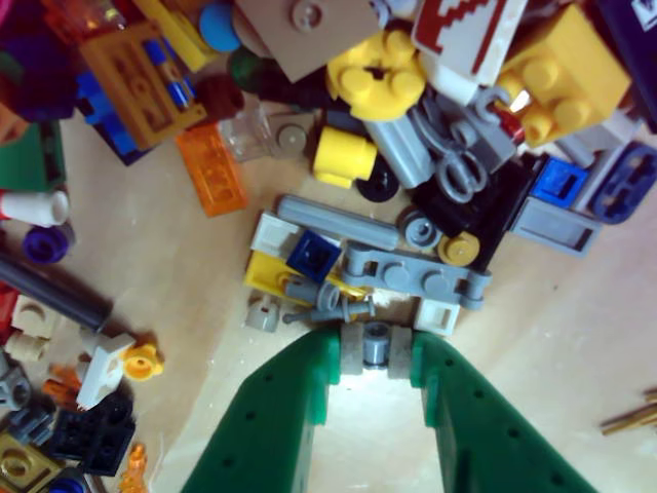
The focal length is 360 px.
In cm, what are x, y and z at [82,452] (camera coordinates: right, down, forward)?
(-4.9, 4.1, 7.1)

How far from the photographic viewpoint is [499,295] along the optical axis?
0.070 meters

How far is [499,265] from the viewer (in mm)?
68

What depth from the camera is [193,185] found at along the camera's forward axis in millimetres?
62

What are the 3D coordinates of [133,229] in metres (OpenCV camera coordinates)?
(-0.035, -0.004, 0.065)

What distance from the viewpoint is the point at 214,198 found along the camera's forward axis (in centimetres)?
6.2

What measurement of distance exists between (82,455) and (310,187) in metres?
0.071

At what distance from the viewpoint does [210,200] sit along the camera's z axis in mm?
62

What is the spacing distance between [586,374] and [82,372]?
0.333ft

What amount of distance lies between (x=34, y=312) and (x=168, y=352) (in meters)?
0.025

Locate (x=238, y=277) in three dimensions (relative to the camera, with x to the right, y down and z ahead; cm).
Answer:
(-1.7, 0.5, 6.7)

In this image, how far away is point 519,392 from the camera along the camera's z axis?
76 mm

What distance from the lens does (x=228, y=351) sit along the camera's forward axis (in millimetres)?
72

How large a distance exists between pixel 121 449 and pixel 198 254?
0.045m

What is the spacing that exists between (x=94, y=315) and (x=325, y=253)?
0.145ft

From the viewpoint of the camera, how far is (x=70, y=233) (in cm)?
6.4

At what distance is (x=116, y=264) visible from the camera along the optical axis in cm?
6.7

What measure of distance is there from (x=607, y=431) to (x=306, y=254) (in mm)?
78
